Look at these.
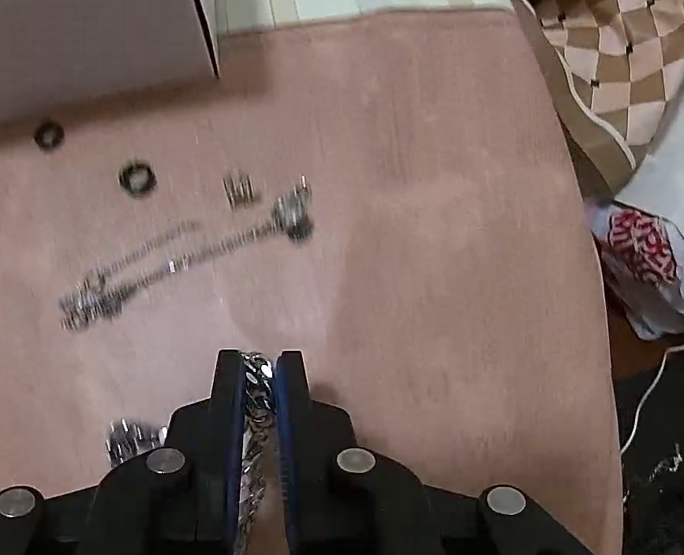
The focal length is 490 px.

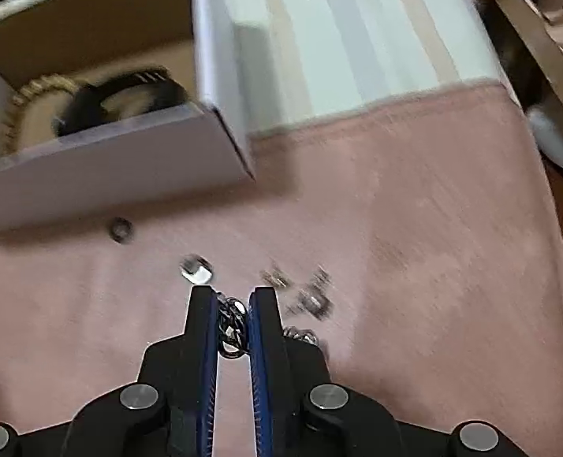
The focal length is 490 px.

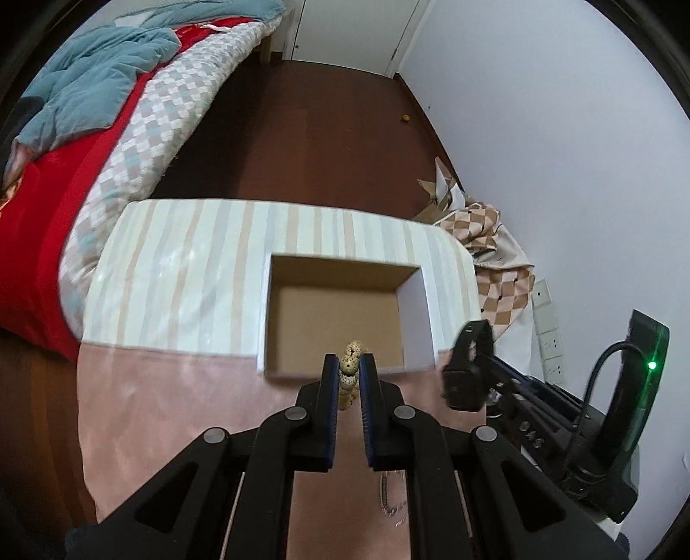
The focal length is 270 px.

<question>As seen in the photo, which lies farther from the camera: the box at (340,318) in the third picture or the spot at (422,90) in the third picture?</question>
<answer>The spot at (422,90) in the third picture is the farther one.</answer>
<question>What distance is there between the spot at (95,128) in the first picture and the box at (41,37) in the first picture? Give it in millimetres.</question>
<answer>Just about 48 millimeters.</answer>
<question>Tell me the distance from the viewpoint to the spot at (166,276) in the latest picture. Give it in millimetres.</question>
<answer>Depth: 284 millimeters.</answer>
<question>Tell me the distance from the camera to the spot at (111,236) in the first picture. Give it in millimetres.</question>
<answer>I'd estimate 162 millimeters.</answer>
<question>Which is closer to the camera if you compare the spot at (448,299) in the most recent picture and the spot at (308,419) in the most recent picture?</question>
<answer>That would be the spot at (308,419) in the most recent picture.</answer>
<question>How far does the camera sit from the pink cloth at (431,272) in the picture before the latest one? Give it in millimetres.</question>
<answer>It's roughly 222 millimeters from the lens.</answer>
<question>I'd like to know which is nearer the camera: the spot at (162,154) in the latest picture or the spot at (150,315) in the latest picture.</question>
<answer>The spot at (150,315) in the latest picture.</answer>
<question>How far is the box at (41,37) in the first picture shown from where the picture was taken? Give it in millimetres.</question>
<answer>Its depth is about 137 millimeters.</answer>
